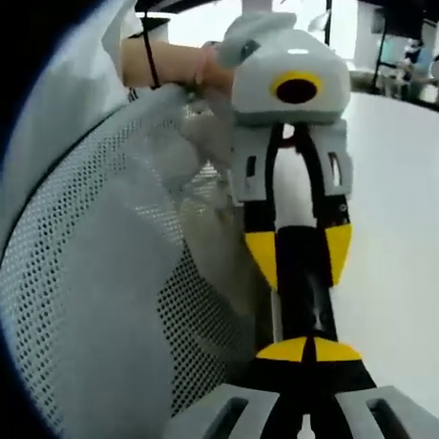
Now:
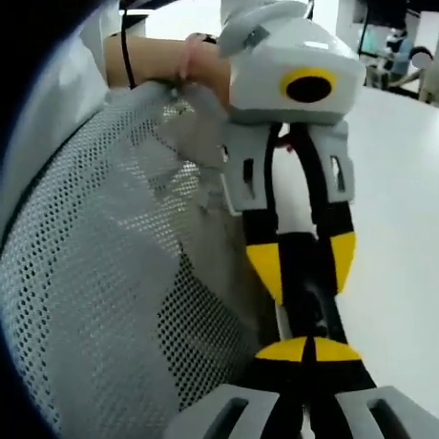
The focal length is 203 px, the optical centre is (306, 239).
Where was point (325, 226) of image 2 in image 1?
[322, 219]
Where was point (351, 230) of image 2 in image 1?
[347, 223]
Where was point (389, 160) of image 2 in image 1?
[400, 166]
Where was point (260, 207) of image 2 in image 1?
[259, 198]
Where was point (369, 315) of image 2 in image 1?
[367, 313]
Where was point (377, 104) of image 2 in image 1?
[393, 113]
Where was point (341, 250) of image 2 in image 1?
[336, 242]
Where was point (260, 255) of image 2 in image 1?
[257, 243]
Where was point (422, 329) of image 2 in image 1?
[422, 333]
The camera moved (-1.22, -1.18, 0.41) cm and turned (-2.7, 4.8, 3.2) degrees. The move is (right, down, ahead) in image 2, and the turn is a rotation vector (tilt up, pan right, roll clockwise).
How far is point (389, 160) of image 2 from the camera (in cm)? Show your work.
In image 1: (400, 166)
Lens distortion: too large to triangulate
Depth ~ 27.8 cm
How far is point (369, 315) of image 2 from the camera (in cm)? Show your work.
In image 1: (367, 313)
Lens distortion: too large to triangulate
Depth ~ 15.0 cm
